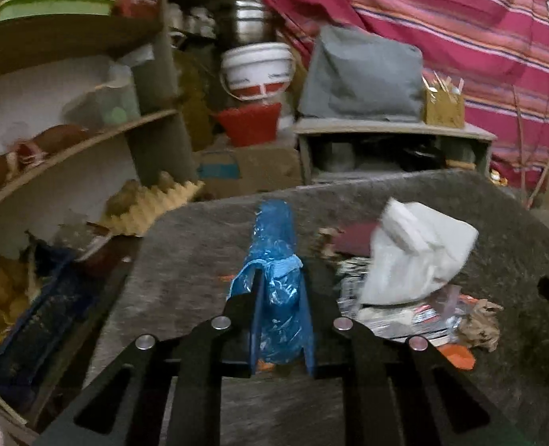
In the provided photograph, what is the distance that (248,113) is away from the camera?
2.410 feet

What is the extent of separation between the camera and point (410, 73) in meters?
0.657

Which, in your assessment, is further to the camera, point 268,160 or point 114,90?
point 268,160

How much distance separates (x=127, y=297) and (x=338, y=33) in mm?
1015

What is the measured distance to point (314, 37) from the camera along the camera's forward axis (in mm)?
916

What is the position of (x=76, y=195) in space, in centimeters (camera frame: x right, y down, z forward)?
(-59.4, -7.7, 56.1)

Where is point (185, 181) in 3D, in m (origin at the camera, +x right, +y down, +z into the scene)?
(-0.307, -0.141, 0.807)

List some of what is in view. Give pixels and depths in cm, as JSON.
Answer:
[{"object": "blue plastic bag", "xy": [276, 281], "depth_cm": 11.6}, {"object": "white paper bag", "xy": [417, 257], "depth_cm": 16.3}, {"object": "orange snack wrapper", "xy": [454, 355], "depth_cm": 14.3}]

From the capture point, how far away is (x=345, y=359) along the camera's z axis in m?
0.062

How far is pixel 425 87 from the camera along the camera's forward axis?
26.43 inches

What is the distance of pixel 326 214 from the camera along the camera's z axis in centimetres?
39.4

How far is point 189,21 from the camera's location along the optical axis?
0.809 meters

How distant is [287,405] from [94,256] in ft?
1.635

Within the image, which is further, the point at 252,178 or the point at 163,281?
the point at 252,178

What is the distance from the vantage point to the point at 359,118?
836 millimetres

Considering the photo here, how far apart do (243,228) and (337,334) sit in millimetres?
330

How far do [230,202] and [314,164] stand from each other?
590 millimetres
